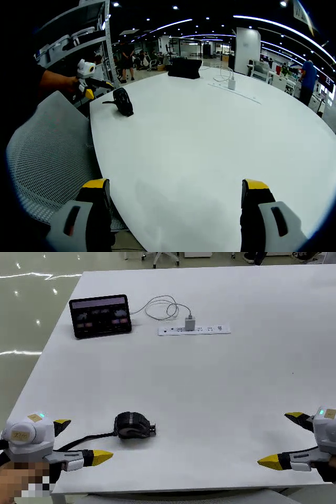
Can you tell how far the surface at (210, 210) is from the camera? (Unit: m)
0.13 metres
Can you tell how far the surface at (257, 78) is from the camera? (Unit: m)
2.05 metres
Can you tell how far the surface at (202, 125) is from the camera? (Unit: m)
0.29 metres
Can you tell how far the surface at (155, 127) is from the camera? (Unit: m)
0.30 metres
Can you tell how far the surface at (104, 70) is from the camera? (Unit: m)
1.22 metres
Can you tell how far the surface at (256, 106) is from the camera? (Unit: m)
0.36 metres
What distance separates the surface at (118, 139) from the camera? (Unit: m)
0.27 metres
